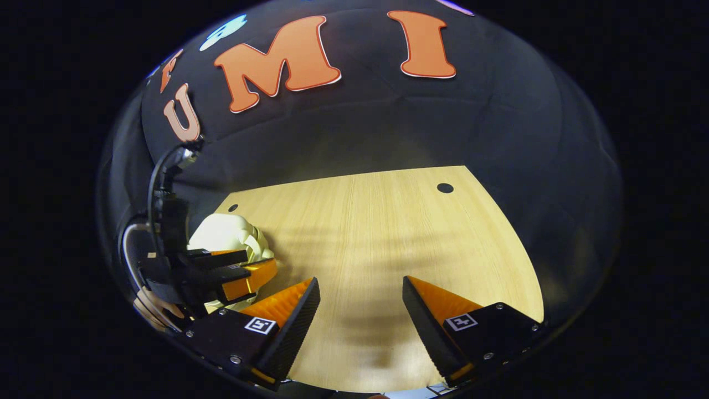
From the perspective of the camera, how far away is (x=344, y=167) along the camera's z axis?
2.036ft

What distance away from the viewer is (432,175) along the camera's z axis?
0.587 meters

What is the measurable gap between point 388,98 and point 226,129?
545 mm

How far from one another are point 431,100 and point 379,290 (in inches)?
22.20

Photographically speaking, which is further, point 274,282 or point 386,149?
point 386,149

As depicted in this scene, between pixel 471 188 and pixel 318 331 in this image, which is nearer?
pixel 318 331

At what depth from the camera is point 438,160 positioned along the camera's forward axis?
0.573m

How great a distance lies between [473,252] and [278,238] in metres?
0.547

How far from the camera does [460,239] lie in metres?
0.386

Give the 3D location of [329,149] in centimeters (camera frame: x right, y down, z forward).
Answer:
(-8.7, -20.6, 55.4)

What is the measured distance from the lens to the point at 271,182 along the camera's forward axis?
0.682 m

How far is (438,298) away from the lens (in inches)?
4.00

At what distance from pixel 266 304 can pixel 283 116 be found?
1.751 feet

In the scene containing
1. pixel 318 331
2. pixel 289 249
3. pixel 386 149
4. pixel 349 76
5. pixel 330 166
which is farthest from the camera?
pixel 330 166

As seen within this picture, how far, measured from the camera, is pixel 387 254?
403 millimetres

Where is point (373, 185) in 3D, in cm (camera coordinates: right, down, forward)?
(6.1, -7.5, 60.5)

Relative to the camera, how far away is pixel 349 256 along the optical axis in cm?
41.9

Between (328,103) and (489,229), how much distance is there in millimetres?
594

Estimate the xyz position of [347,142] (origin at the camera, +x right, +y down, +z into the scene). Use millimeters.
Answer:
(-28, -224, 529)

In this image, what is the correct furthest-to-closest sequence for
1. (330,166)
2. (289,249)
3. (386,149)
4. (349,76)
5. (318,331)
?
(330,166) → (386,149) → (289,249) → (349,76) → (318,331)

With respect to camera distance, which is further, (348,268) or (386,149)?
(386,149)

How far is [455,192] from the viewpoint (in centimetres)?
51.0

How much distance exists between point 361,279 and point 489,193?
653 mm
